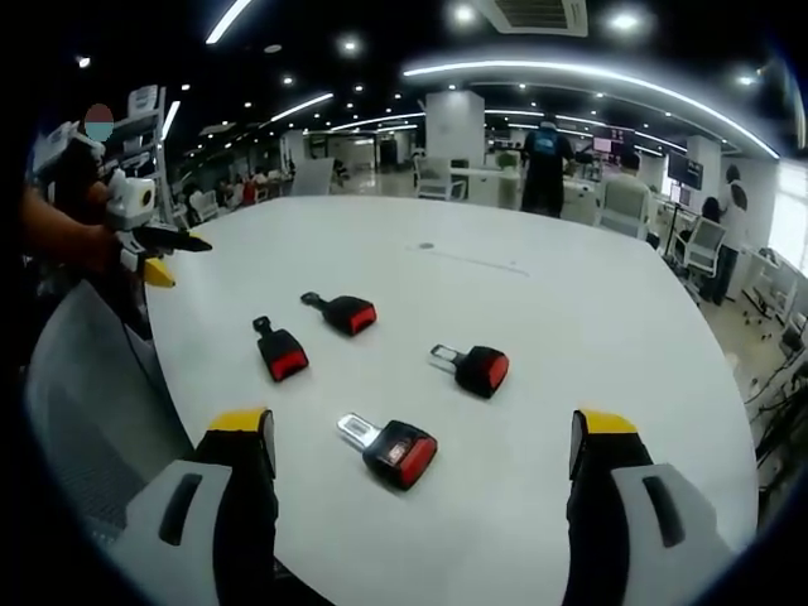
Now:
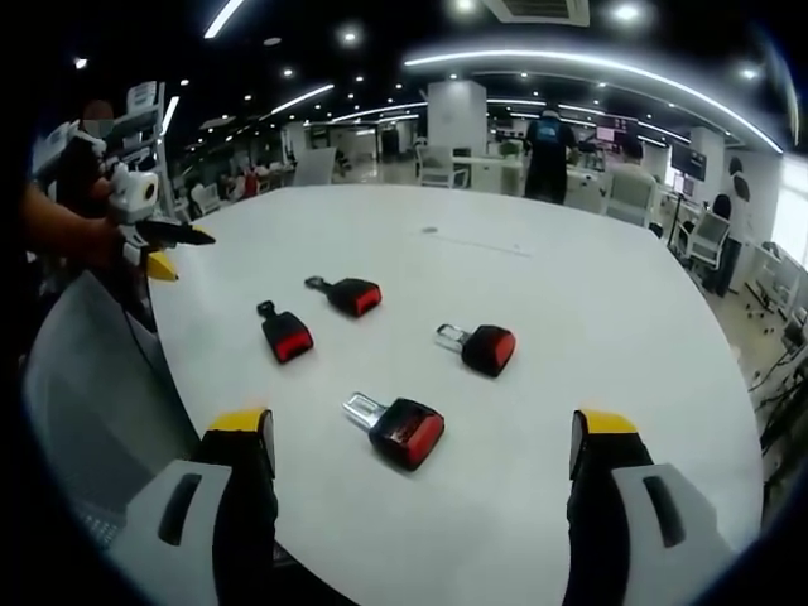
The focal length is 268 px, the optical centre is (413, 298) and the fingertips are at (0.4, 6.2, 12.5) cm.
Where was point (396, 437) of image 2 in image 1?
[390, 459]
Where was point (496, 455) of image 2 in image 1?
[489, 475]
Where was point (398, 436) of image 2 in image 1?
[391, 457]
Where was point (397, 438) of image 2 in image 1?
[390, 460]
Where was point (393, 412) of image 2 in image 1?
[386, 434]
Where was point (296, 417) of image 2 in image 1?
[291, 434]
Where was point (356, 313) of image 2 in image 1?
[351, 332]
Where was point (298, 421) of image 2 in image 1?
[294, 438]
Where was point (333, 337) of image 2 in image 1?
[329, 356]
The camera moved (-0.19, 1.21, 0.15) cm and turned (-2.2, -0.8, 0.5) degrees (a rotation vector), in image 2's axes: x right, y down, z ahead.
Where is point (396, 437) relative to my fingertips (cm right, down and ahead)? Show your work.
In image 1: (390, 459)
Lens distortion: too large to triangulate
Depth ≈ 18.4 cm
Right of the camera ≈ -1.3 cm
Down from the camera ≈ 10.6 cm
From the fingertips = (right, down, depth) - fingertips = (-1.3, 10.6, 18.4) - (0.4, 6.2, 12.5) = (-1.7, 4.4, 5.9) cm
Between the fingers? no
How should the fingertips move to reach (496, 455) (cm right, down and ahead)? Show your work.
In image 1: (489, 475)
Lens distortion: too large to triangulate
Depth ≈ 18.8 cm
Right of the camera ≈ 7.0 cm
Down from the camera ≈ 13.1 cm
From the fingertips = (right, down, depth) - fingertips = (7.0, 13.1, 18.8) - (0.4, 6.2, 12.5) = (6.6, 6.9, 6.3) cm
Between the fingers? no
